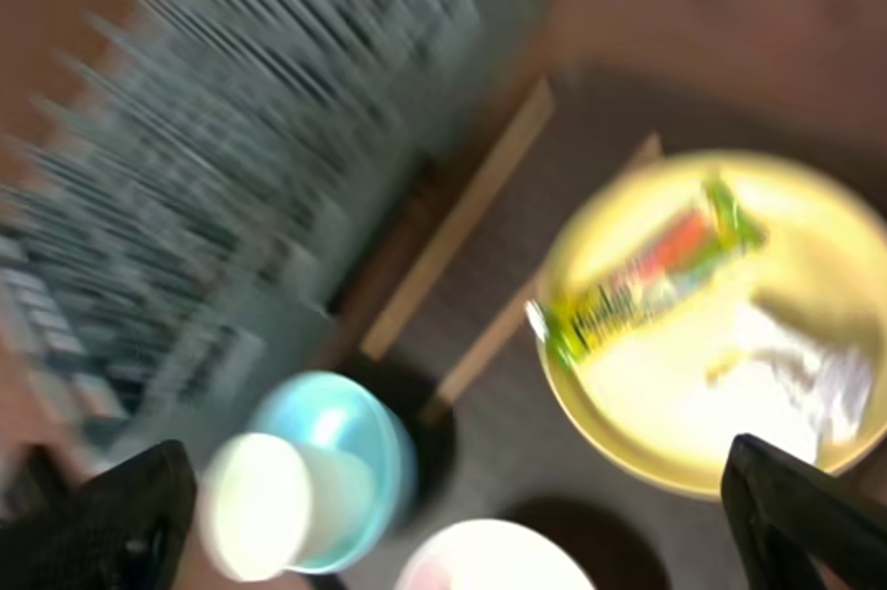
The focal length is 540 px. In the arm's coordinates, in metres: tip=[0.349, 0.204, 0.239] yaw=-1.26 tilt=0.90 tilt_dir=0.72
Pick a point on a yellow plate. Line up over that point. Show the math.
Yellow plate: pixel (829, 275)
Going straight down, the gripper lands at: (644, 497)
Offset right in the picture ≈ 0.108 m
Offset up in the picture ≈ 0.108 m
Picture right, in the arm's axes = (cos(yaw), sin(yaw)) = (cos(-1.26), sin(-1.26)) = (0.306, -0.952)
Picture up, in the arm's axes = (-sin(yaw), cos(yaw)) = (0.952, 0.306)
Move = offset right · picture right + offset up · picture up = 0.108 · (0.306, -0.952) + 0.108 · (0.952, 0.306) = (0.136, -0.070) m
Goal = tip + move = (0.349, 0.204) + (0.136, -0.070) = (0.485, 0.134) m
Distance to move = √(0.136² + (-0.070)²) = 0.153 m
Lined up to begin with (within 0.02 m)? 0.153 ≥ 0.02, so no
